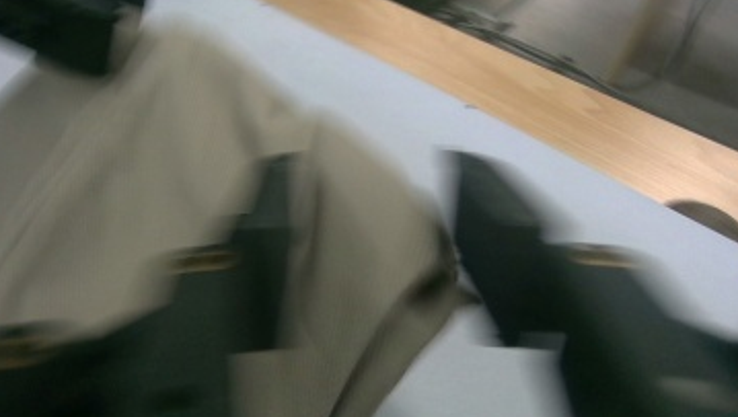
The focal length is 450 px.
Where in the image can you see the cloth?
[114, 220]

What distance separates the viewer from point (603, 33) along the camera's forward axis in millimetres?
1596

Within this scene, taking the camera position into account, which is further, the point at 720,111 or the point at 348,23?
the point at 720,111

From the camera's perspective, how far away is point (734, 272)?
0.231 metres

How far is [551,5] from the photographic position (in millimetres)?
1710

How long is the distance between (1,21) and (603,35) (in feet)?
5.942

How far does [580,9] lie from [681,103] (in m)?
0.551

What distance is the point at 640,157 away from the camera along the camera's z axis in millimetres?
306

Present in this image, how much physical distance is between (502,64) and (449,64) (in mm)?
43

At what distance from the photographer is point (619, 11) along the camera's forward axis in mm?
1691

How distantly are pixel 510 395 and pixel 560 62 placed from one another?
4.995ft

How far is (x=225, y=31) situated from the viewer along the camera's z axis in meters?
0.347

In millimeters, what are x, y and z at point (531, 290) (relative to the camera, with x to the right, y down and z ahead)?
(27, 14, 76)

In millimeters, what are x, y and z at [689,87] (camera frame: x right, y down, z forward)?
(997, -380, 1439)

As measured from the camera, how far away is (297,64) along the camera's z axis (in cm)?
32.3

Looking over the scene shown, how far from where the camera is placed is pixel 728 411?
4.9cm

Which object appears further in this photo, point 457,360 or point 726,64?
point 726,64

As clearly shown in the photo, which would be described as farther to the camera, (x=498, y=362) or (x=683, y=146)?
(x=683, y=146)
